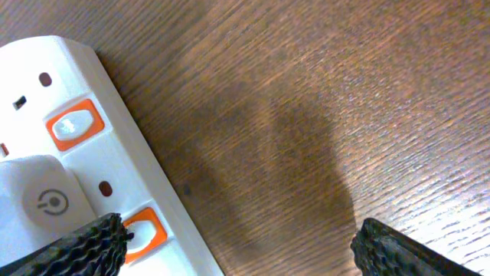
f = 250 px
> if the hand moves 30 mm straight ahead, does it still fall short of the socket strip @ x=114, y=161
No.
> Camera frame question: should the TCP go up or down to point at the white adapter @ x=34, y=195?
Up.
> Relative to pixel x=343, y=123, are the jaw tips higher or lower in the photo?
Lower.
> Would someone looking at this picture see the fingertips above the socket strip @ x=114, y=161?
No.
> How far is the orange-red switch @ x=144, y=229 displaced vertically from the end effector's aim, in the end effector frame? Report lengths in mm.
6 mm down.
